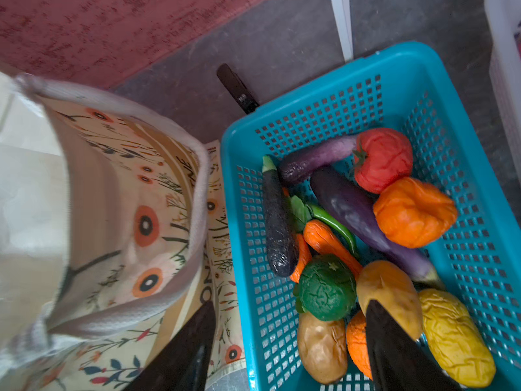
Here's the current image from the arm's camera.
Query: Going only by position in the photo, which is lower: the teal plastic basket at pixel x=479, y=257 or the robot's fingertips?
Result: The robot's fingertips.
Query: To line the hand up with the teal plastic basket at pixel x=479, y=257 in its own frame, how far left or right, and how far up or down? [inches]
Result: Right by 7.1 inches; down by 2.3 inches.
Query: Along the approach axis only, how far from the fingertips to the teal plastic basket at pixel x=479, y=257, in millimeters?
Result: 92 millimeters.
